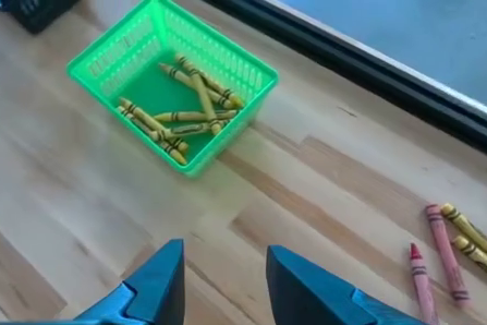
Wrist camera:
gripper cam: up or down to line up with the red crayon located at 458,287? down
Up or down in my own frame, to aim at the green basket located at 159,32? up
In a straight line, how far is the yellow crayon located at 450,213 from the fingertips, in inches? 9.9
The red crayon located at 458,287 is how far from the camera, in inches? 10.3
How far is the red crayon located at 458,287 laterally from where the fingertips are, in inches? Count left as positive. -7.1
